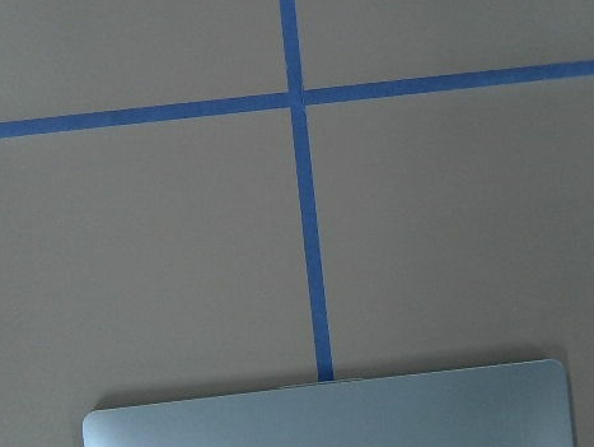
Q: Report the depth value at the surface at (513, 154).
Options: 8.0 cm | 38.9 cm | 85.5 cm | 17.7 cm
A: 38.9 cm
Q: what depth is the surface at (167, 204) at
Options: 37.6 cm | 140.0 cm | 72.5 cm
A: 37.6 cm
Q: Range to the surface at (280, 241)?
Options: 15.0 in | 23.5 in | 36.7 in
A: 15.0 in
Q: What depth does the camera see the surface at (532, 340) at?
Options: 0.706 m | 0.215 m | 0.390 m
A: 0.390 m
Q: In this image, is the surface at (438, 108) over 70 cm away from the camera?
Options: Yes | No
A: No
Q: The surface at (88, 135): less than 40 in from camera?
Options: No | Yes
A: Yes
